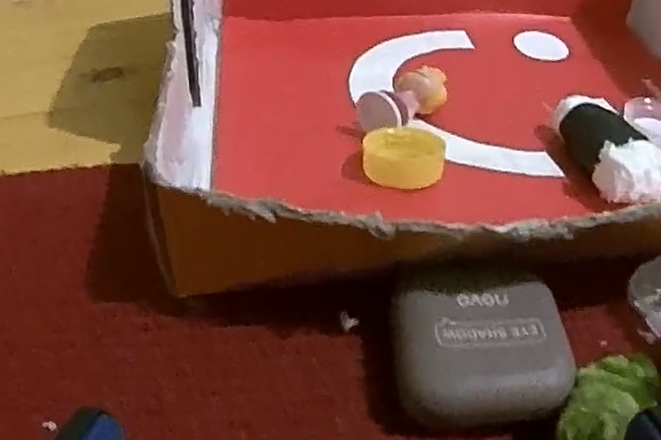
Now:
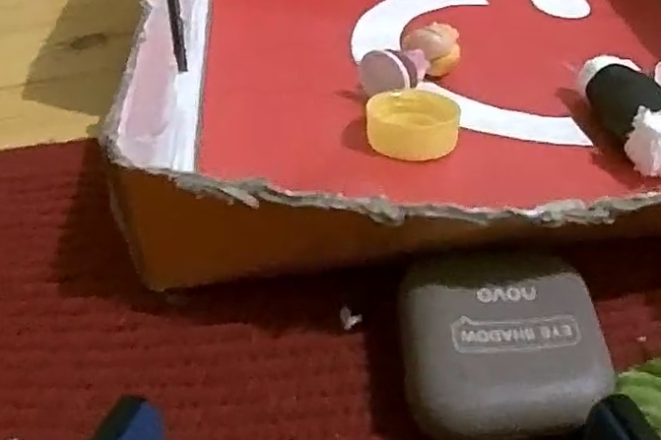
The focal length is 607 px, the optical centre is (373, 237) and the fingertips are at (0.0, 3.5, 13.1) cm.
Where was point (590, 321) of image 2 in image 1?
[555, 323]
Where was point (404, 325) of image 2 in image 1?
[395, 326]
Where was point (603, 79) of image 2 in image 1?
[575, 116]
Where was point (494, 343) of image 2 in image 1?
[471, 340]
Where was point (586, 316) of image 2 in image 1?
[551, 319]
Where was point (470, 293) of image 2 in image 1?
[450, 299]
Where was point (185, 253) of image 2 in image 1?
[210, 263]
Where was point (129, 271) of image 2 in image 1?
[156, 279]
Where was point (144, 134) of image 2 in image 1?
[173, 160]
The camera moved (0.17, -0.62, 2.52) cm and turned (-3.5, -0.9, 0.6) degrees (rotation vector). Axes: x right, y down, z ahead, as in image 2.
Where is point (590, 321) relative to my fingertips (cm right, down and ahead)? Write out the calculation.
Match in image 1: (555, 323)
Lens distortion: small
With the camera's turn undone = (555, 323) rotated by (3.5, 0.9, -0.6) degrees = (565, 284)
Parallax in y = 284 - 321 = -37 px
Pixels from centre = 284 - 237 = 47 px
Depth = (focal length * move down - pixels from centre * move ahead) / parallax = (607 * (-0.62) - 47 * 2.52) / (-37) = (-376.34 - 118.44) / (-37) = -494.78 / (-37) = 13.4 cm
Right of the camera: about 5.1 cm
Down from the camera: about 2.0 cm
Offset = (right, down, depth) - fingertips = (5.1, 2.0, 13.4) - (0.0, 3.5, 13.1) = (5.1, -1.5, 0.3) cm
Would closing now pinch that exact spot? no
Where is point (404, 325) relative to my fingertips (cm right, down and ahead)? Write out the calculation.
Match in image 1: (395, 326)
Lens distortion: small
With the camera's turn undone = (395, 326) rotated by (3.5, 0.9, -0.6) degrees = (405, 288)
Parallax in y = 288 - 325 = -37 px
Pixels from centre = 288 - 237 = 51 px
Depth = (focal length * move down - pixels from centre * move ahead) / parallax = (607 * (-0.62) - 51 * 2.52) / (-37) = (-376.34 - 128.52) / (-37) = -504.86 / (-37) = 13.6 cm
Right of the camera = (x - centre x) * depth / focal length = (404 - 373) * 13.6 / 607 = 0.7 cm
Down from the camera = (y - centre y) * depth / focal length = (325 - 237) * 13.6 / 607 = 2.0 cm
Offset = (right, down, depth) - fingertips = (0.7, 2.0, 13.6) - (0.0, 3.5, 13.1) = (0.7, -1.5, 0.5) cm
Would closing now pinch that exact spot? maybe
